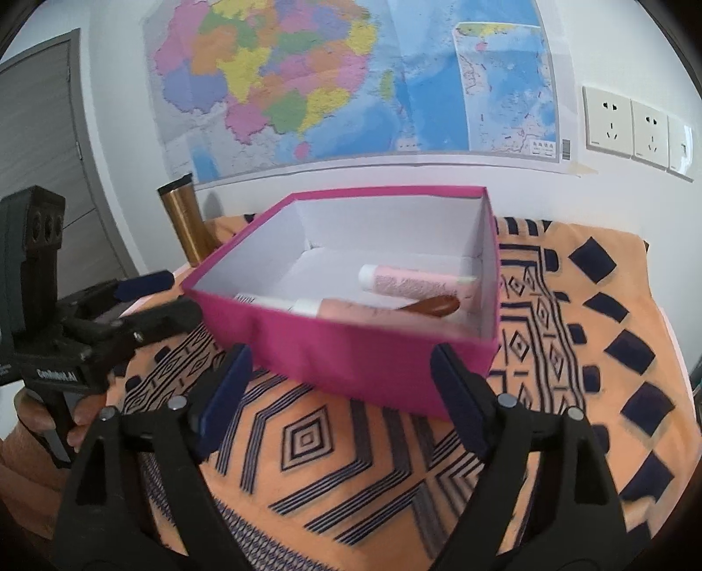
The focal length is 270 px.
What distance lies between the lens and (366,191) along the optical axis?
14.25 inches

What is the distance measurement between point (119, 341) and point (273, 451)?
0.16 metres

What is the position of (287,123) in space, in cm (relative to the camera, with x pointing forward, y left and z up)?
(41.0, 9.2, 26.6)

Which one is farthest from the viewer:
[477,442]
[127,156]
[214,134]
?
[127,156]

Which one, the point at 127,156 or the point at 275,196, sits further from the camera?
the point at 127,156

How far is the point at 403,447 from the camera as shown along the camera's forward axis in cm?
17.7

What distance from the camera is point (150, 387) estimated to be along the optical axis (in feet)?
0.87

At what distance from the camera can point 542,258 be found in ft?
0.95

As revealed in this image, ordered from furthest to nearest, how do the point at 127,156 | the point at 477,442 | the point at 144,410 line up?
the point at 127,156 > the point at 144,410 > the point at 477,442

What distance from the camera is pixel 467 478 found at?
14.0 centimetres

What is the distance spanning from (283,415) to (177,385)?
0.15m

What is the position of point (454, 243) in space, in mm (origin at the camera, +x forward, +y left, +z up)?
(348, -157, 45)

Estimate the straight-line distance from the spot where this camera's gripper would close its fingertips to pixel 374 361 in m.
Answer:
0.05

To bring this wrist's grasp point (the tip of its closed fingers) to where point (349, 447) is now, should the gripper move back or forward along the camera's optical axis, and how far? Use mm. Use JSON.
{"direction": "forward", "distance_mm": 58}

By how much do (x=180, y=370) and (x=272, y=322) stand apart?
19.8cm

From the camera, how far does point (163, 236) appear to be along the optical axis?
90.6cm

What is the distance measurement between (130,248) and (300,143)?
127.9 centimetres

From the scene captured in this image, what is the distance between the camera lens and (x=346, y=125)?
369 mm

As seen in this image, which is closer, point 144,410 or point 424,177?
point 144,410

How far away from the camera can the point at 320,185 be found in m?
0.46

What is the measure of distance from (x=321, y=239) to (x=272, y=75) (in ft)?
1.02

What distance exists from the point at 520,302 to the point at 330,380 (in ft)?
0.78

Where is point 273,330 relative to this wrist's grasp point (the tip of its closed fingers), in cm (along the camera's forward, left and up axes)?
(7.6, 5.4, -0.6)

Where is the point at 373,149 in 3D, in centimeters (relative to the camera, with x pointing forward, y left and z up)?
(37.4, -5.0, 19.1)

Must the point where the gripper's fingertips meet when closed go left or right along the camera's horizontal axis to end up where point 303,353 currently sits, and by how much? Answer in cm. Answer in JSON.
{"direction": "left", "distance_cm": 3.1}

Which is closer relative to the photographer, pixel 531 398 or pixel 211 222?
pixel 531 398

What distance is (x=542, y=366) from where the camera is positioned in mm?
195
